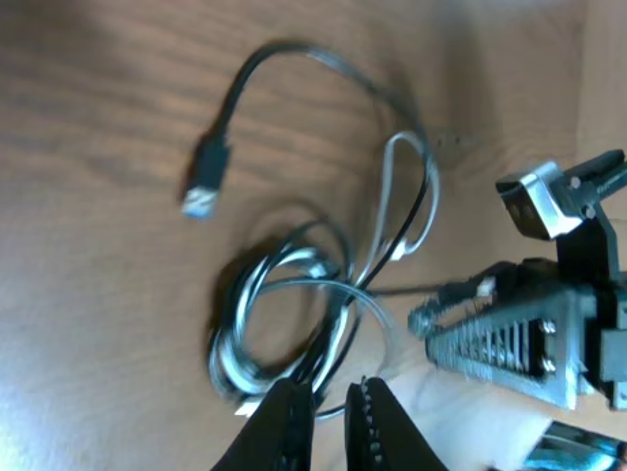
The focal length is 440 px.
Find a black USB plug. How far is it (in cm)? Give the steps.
Position in the image: (211, 152)
Edges: (194, 218), (218, 132)
Size in the image = sqrt((218 - 194)^2 + (218 - 132)^2) = 89 px
Actual size ≈ 4.6 cm
Distance from the camera = focal length * actual size / size in the image = 440 * 4.6 / 89 = 22.7 cm
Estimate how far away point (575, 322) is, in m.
0.216
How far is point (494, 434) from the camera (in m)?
0.613
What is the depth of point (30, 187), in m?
0.172
